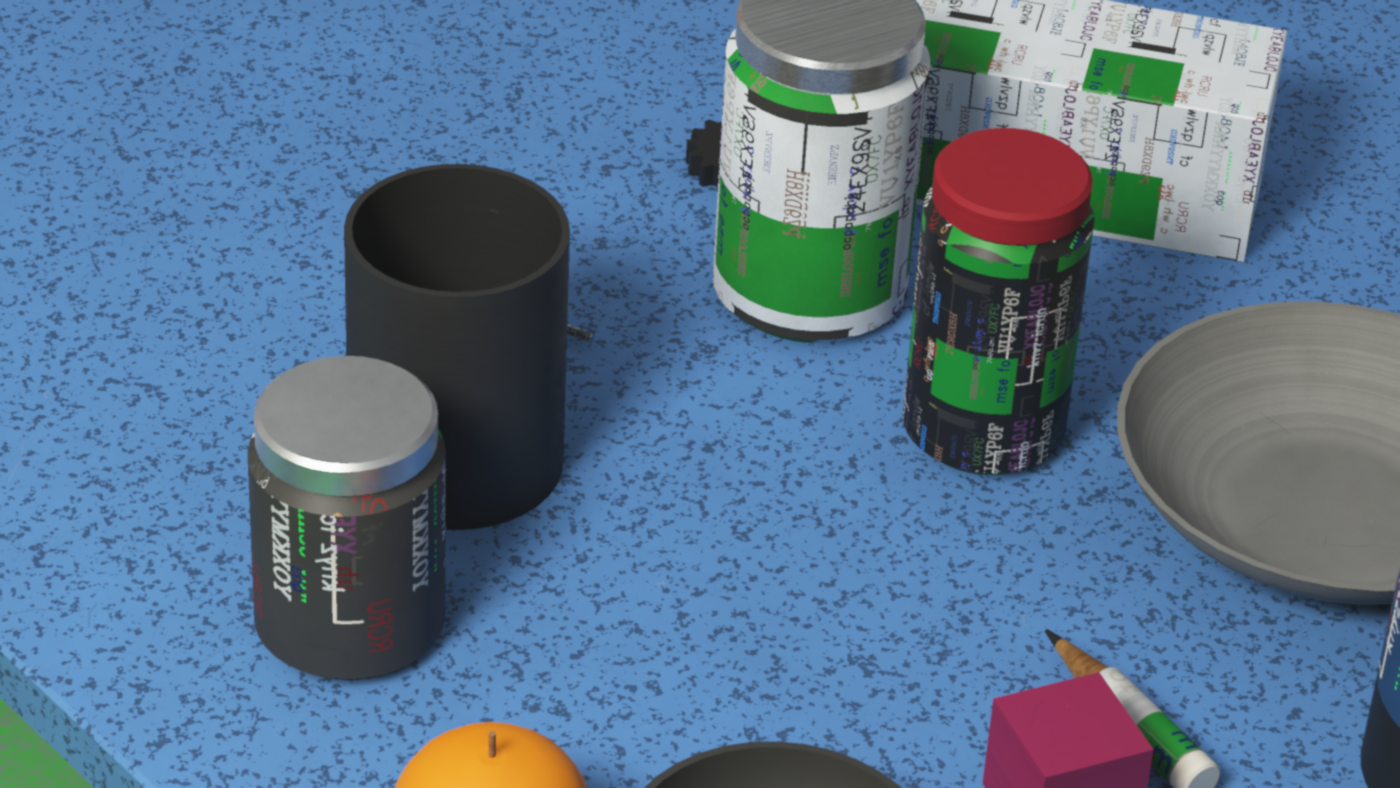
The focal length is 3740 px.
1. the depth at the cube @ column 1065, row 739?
about 1.30m
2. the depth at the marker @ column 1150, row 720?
about 1.35m
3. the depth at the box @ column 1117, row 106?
about 1.56m
